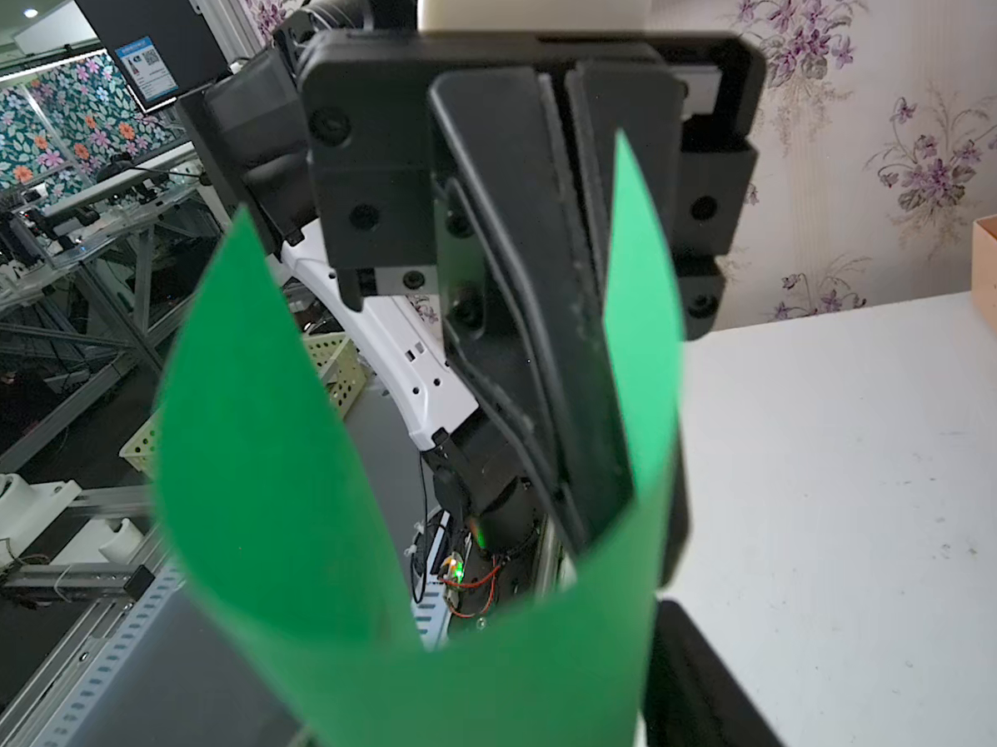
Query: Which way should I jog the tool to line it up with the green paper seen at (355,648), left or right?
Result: left
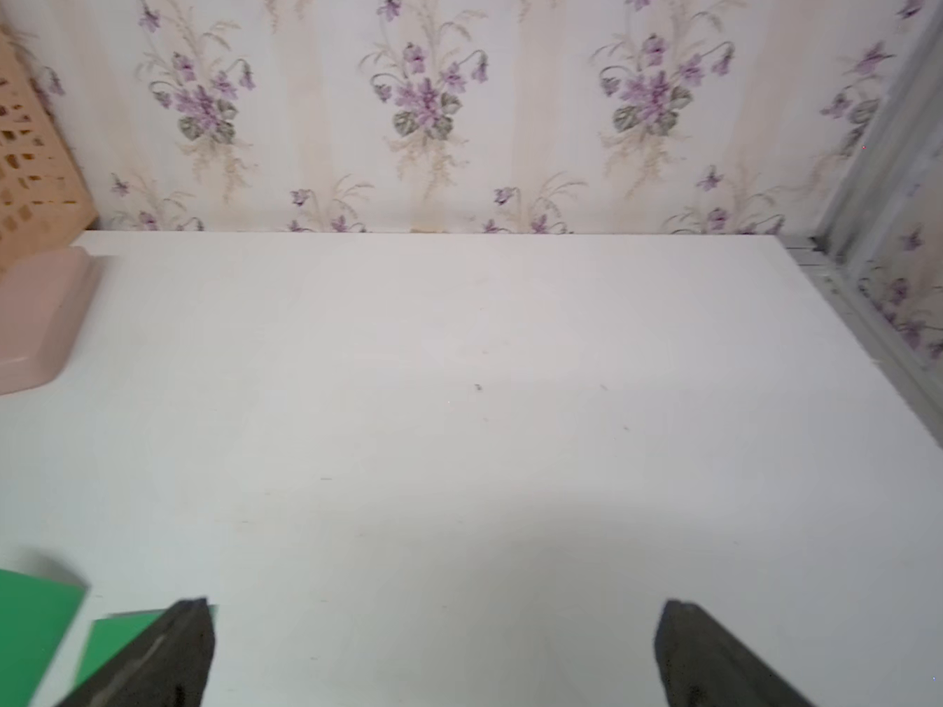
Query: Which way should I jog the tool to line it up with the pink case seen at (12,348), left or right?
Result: left
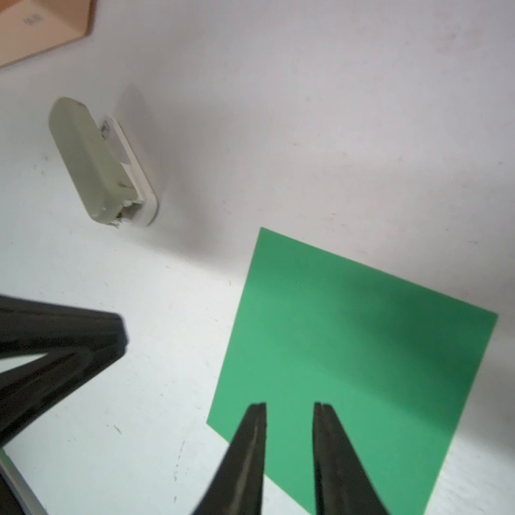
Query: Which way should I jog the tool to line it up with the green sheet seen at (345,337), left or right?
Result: right
